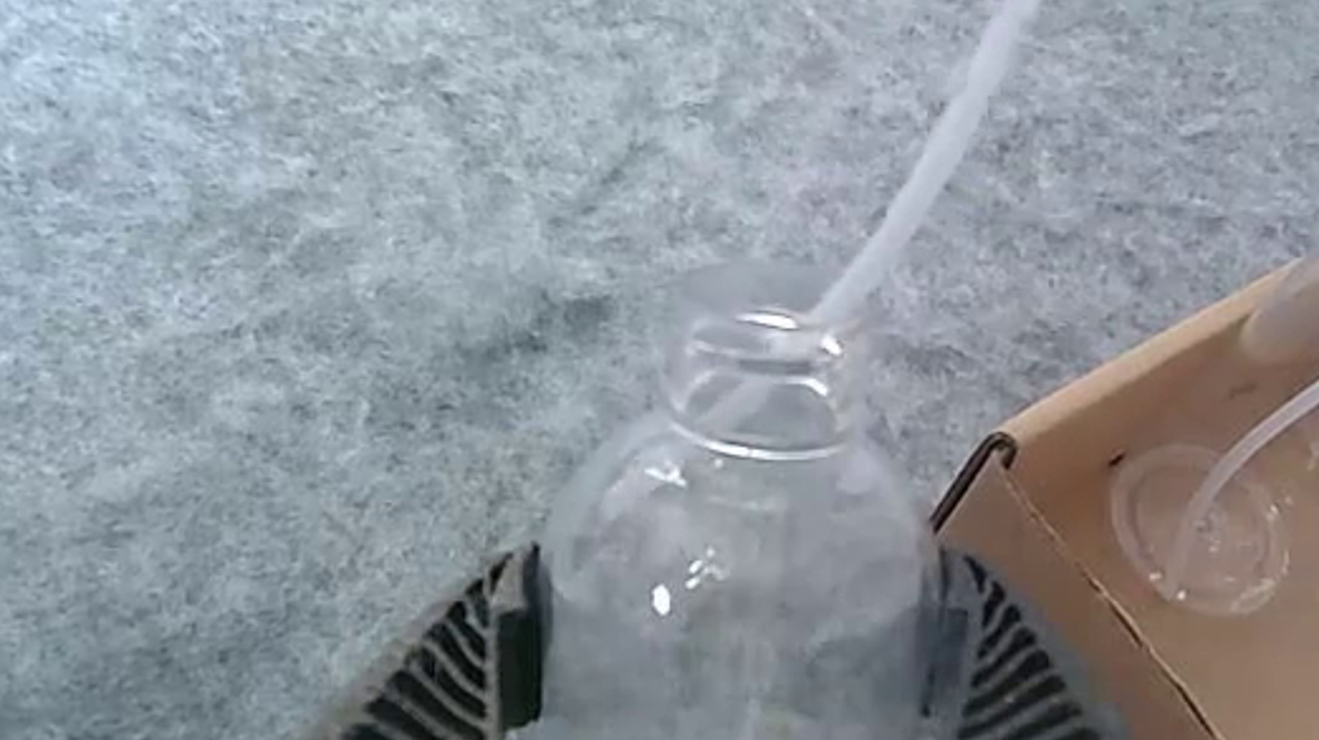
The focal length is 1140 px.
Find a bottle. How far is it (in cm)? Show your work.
Position in the image: (741, 561)
Edges: (543, 617), (931, 644)
Size in pixels = √((931 - 543)² + (644 - 617)²) = 389 px
Real size ≈ 4.3 cm
Depth = focal length × real size / size in pixels = 1140 × 4.3 / 389 = 12.6 cm
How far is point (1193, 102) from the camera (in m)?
0.384
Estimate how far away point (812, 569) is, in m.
0.125
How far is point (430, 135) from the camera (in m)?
0.295
